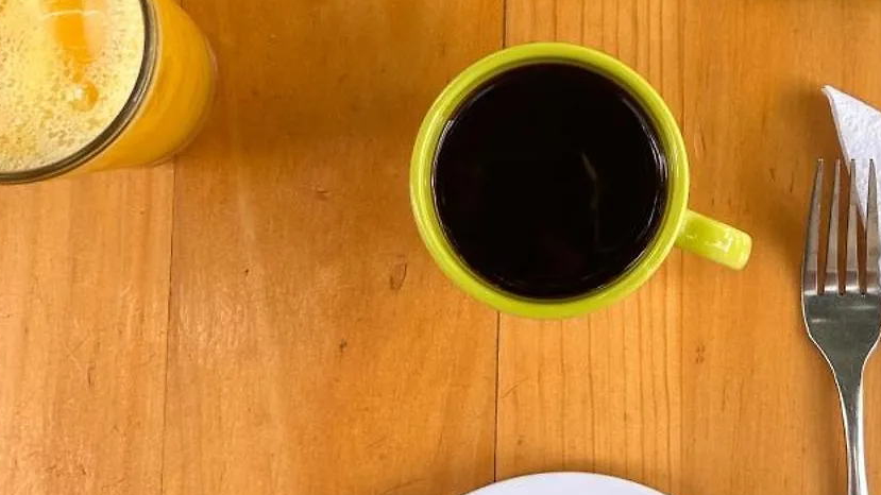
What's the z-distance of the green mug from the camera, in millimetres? The distance between the lens and the green mug is 625 mm.
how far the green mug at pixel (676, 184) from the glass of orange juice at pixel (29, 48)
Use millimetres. The green mug at pixel (676, 184) and the glass of orange juice at pixel (29, 48) sit about 208 mm from each other.
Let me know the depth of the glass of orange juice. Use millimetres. Measured from the camera, the glass of orange juice is 603 mm away.
